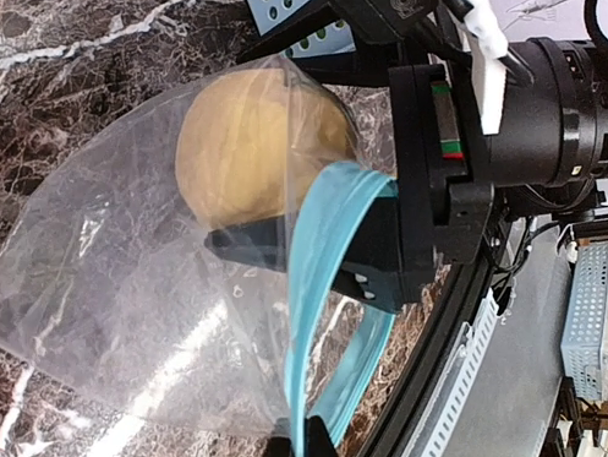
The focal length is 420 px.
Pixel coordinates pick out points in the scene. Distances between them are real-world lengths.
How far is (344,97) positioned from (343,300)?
0.158m

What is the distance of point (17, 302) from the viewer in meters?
0.156

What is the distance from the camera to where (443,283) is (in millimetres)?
396

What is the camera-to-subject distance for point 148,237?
0.575 ft

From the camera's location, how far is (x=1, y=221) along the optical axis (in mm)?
160

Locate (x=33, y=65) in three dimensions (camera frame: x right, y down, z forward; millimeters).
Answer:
(-137, -82, 171)

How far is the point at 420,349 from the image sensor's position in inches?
14.21

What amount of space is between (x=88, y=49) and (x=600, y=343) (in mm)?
812

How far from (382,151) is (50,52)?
0.264 metres

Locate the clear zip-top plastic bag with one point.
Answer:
[105, 295]

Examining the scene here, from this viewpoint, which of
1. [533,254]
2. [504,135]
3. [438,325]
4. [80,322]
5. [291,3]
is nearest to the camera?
[504,135]

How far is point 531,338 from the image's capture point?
1.848ft

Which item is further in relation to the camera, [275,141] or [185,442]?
[185,442]

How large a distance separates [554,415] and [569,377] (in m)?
0.081

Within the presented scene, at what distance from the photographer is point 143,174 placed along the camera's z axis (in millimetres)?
181

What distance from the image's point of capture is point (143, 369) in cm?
17.6

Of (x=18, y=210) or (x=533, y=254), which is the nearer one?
(x=18, y=210)

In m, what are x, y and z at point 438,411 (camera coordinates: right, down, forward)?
(0.134, 0.181, 0.376)
